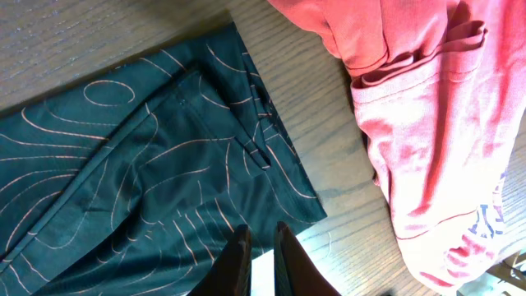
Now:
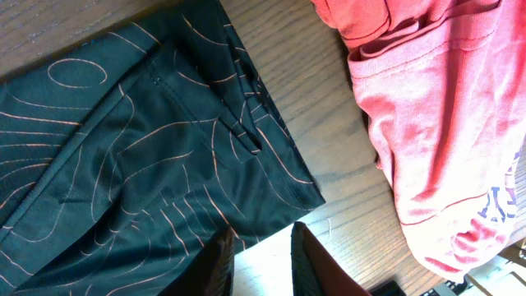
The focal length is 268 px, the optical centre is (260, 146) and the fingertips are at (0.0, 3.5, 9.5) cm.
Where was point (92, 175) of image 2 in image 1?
[115, 186]
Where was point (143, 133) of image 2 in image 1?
[164, 148]
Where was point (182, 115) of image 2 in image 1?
[204, 133]
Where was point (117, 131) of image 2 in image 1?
[142, 145]
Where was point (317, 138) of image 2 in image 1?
[320, 156]
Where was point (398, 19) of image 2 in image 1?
[395, 53]
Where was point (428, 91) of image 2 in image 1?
[422, 116]
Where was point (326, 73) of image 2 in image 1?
[330, 97]
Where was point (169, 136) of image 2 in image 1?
[190, 151]
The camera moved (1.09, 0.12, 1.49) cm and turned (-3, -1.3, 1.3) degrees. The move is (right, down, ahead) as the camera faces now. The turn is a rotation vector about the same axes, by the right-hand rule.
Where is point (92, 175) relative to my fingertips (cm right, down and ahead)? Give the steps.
In image 1: (115, 186)
Lens distortion: small
With the camera's turn undone = (115, 186) rotated by (3, 1.3, -1.3) degrees = (124, 175)
Parallax in x = 124 - 92 = 32 px
Pixels from centre = 124 - 260 = -136 px
Depth = (focal length * move right - pixels from centre * move ahead) / parallax = (268 * 1.09 - (-136) * 1.49) / 32 = (292.12 - (-202.64)) / 32 = 494.76 / 32 = 15.5 cm
Right of the camera = (x - centre x) * depth / focal length = (92 - 260) * 15.5 / 268 = -9.7 cm
Down from the camera = (y - centre y) * depth / focal length = (175 - 146) * 15.5 / 268 = 1.7 cm
From the fingertips = (right, down, depth) - fingertips = (-9.7, 1.7, 15.5) - (0.0, 3.5, 9.5) = (-9.7, -1.8, 6.0) cm
Between the fingers? no
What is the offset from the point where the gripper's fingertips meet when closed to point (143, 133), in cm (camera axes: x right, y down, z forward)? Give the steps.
In image 1: (164, 148)
Lens distortion: small
With the camera's turn undone = (164, 148) rotated by (3, 1.3, -1.3) degrees = (171, 136)
Parallax in x = 171 - 143 = 28 px
Pixels from centre = 171 - 260 = -89 px
Depth = (focal length * move right - pixels from centre * move ahead) / parallax = (268 * 1.09 - (-89) * 1.49) / 28 = (292.12 - (-132.61)) / 28 = 424.73 / 28 = 15.2 cm
Right of the camera = (x - centre x) * depth / focal length = (143 - 260) * 15.2 / 268 = -6.6 cm
Down from the camera = (y - centre y) * depth / focal length = (133 - 146) * 15.2 / 268 = -0.7 cm
From the fingertips = (right, down, depth) - fingertips = (-6.6, -0.7, 15.2) - (0.0, 3.5, 9.5) = (-6.6, -4.2, 5.7) cm
Between the fingers? no
